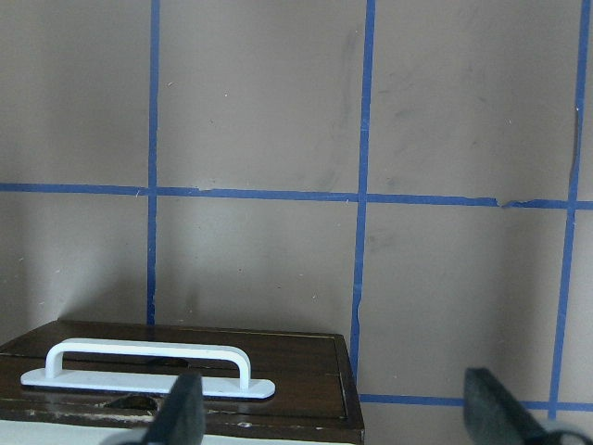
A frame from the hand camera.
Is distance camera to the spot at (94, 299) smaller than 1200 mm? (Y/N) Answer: Y
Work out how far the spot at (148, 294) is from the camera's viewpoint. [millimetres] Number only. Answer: 512
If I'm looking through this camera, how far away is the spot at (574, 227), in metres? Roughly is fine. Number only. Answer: 0.49
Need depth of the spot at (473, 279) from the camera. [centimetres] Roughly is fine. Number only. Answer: 50
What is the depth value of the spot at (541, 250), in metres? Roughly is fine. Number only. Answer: 0.49
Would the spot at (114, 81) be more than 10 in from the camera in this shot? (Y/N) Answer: Y
